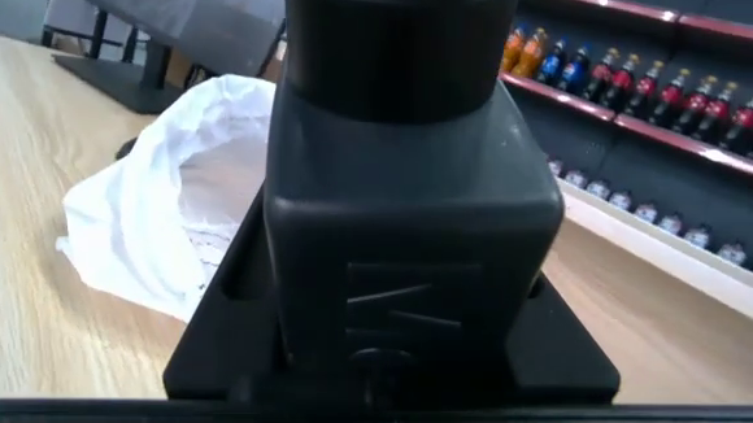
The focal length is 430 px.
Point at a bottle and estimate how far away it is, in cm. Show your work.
Location: (647, 84)
Edges: (633, 114), (660, 61)
Span in the image = √((660 - 633)² + (114 - 61)²) = 59 px
True span ≈ 21.6 cm
Depth = focal length × true span / span in the image = 430 × 21.6 / 59 = 157.4 cm
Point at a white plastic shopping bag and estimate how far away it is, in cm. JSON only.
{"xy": [157, 209], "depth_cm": 36.9}
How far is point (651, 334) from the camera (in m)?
0.410
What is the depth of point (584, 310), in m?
0.450
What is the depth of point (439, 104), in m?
0.060
